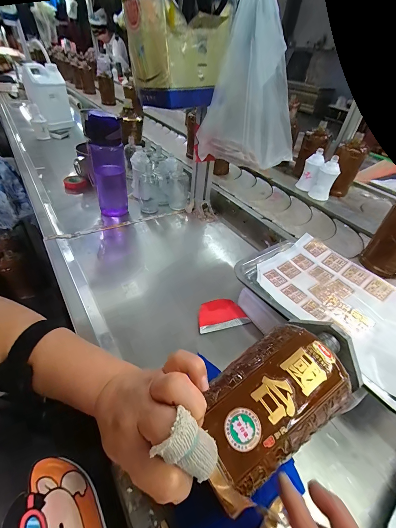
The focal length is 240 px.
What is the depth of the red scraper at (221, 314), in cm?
41.6
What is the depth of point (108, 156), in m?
0.54
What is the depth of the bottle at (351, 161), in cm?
75.1
